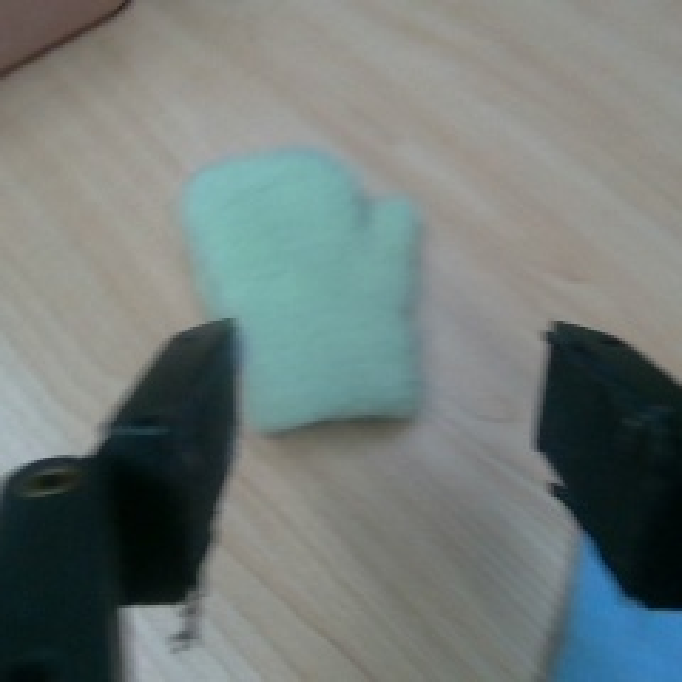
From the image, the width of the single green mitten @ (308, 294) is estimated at 80 mm.
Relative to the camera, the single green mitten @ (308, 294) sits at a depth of 218 mm.
